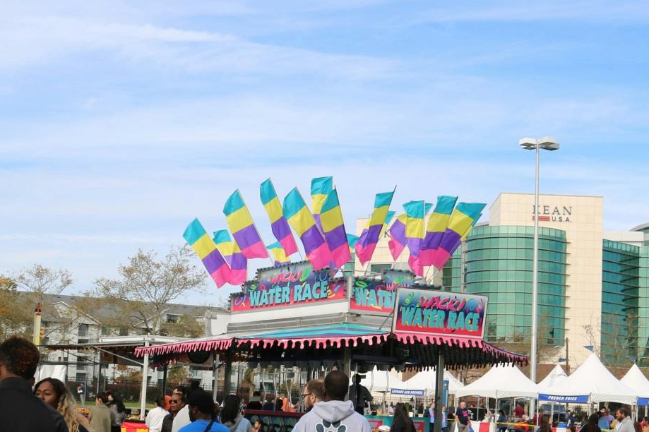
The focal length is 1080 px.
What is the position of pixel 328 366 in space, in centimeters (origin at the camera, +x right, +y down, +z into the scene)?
(12, 421, 2995)

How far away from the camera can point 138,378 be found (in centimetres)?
7031

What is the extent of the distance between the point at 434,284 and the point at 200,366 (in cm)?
979

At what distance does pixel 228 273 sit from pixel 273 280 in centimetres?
115

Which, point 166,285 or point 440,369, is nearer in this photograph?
point 440,369

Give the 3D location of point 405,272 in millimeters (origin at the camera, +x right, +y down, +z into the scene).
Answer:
(1956, 1392, 26291)

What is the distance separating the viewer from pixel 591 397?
34142 millimetres

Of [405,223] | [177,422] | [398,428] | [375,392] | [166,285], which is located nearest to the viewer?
[177,422]

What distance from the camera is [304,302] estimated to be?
25.1 metres

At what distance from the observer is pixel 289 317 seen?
2541 cm

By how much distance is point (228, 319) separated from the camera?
27602 mm

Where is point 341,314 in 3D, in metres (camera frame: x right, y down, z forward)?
(0.37, 2.17, 23.67)

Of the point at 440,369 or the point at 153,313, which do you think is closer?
the point at 440,369

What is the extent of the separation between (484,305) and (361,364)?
466 cm

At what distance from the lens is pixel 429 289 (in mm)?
24642

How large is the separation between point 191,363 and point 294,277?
7.09 m

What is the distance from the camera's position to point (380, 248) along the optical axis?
93.9 feet

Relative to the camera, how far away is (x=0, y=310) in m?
58.7

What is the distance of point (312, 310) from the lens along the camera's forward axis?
24731 mm

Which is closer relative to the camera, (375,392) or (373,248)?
(373,248)

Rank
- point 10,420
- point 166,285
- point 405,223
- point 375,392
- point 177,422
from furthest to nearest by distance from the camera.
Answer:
1. point 166,285
2. point 375,392
3. point 405,223
4. point 177,422
5. point 10,420

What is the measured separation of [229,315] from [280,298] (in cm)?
244

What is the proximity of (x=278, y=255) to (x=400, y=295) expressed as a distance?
4408 millimetres
